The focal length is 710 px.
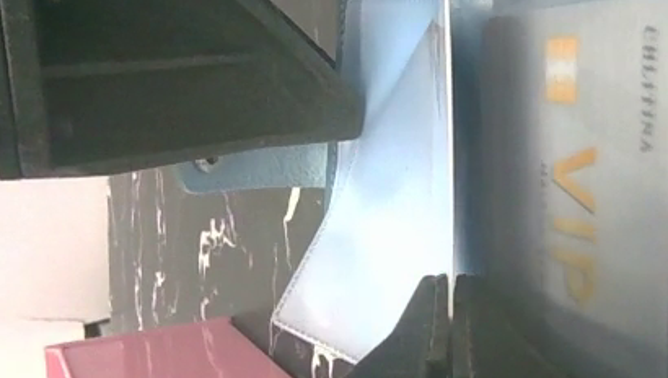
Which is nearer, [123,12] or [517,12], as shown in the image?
[517,12]

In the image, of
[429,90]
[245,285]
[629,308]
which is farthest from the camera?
[245,285]

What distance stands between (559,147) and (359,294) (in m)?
0.079

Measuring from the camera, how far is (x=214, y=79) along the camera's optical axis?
18.2 centimetres

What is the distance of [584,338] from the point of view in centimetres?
11.1

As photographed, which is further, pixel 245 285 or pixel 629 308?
pixel 245 285

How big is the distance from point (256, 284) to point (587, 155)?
213 millimetres

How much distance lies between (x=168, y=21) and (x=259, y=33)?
0.84 inches

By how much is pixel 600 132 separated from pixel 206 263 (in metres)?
0.285

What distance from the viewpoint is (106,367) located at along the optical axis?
0.284 meters

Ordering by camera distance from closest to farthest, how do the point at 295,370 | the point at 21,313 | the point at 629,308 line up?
the point at 629,308, the point at 295,370, the point at 21,313

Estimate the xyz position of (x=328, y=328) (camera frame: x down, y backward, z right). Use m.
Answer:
(0.038, -0.196, -0.001)

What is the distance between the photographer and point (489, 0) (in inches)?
5.18

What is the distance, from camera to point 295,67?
0.188m

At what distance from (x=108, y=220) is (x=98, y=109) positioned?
17.89 inches

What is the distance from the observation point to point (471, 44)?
135 mm

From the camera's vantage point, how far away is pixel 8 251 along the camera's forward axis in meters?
0.646

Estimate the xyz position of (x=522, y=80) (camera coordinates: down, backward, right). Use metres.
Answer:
(-0.019, -0.123, 0.034)

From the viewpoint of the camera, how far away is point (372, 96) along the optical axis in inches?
7.40

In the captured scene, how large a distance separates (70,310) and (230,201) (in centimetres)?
42.7

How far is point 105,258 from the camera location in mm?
684

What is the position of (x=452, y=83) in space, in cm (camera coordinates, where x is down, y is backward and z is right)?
(-2.1, -14.3, 2.4)

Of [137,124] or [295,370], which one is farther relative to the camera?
[295,370]
